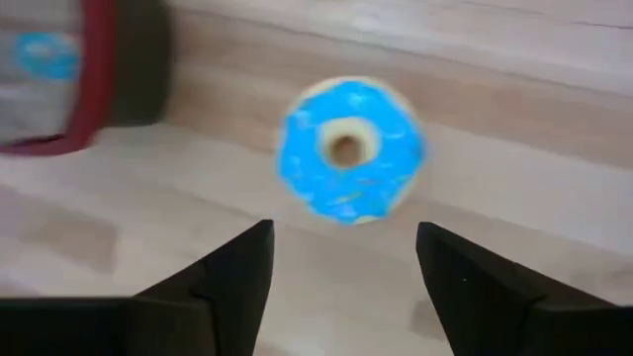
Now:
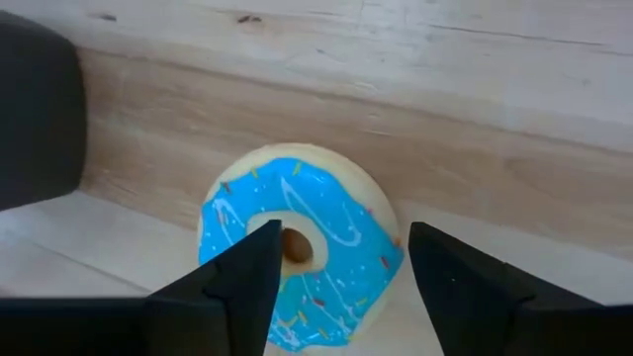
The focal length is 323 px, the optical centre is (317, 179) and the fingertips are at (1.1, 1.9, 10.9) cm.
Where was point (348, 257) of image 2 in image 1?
[395, 147]
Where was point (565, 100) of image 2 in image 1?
[536, 52]
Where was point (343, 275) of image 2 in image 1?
[390, 160]
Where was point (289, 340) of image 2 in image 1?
[347, 213]
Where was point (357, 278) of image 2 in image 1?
[400, 162]
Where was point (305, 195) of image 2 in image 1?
[367, 105]
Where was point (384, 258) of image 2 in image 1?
[417, 150]
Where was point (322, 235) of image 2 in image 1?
[378, 133]
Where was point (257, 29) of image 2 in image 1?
out of view
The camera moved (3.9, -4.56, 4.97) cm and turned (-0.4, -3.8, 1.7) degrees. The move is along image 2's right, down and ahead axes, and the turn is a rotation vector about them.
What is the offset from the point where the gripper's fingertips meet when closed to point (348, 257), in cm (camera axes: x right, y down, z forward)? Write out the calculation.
In image 1: (395, 147)
Lens distortion: small
Corrected for the turn = (395, 147) rotated by (0.4, 3.8, -1.7) degrees = (417, 141)
Parallax in y = 141 - 257 = -116 px
Pixels from centre = 141 - 179 = -38 px
Depth = (focal length × move down - pixels from centre × move ahead) / parallax = (323 × (-4.56) - (-38) × 4.97) / (-116) = (-1472.88 - (-188.86)) / (-116) = -1284.02 / (-116) = 11.1 cm
Right of the camera = (x - centre x) × depth / focal length = (348 - 317) × 11.1 / 323 = 1.1 cm
Down from the camera = (y - centre y) × depth / focal length = (257 - 179) × 11.1 / 323 = 2.7 cm
Offset = (right, down, depth) - fingertips = (1.1, 2.7, 11.1) - (1.1, 1.9, 10.9) = (0.0, 0.8, 0.2) cm
If I closed now, would that point be between the fingertips? yes
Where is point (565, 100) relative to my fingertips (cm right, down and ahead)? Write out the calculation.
In image 1: (536, 52)
Lens distortion: small
Corrected for the turn = (536, 52) rotated by (0.4, 3.8, -1.7) degrees = (565, 36)
Parallax in y = 36 - 100 = -64 px
Pixels from centre = 36 - 179 = -143 px
Depth = (focal length × move down - pixels from centre × move ahead) / parallax = (323 × (-4.56) - (-143) × 4.97) / (-64) = (-1472.88 - (-710.71)) / (-64) = -762.17 / (-64) = 11.9 cm
Right of the camera ≈ 9.3 cm
Down from the camera ≈ -3.0 cm
Offset = (right, down, depth) - fingertips = (9.3, -3.0, 11.9) - (1.1, 1.9, 10.9) = (8.2, -4.9, 1.0) cm
If I closed now, would that point be between the fingertips? no
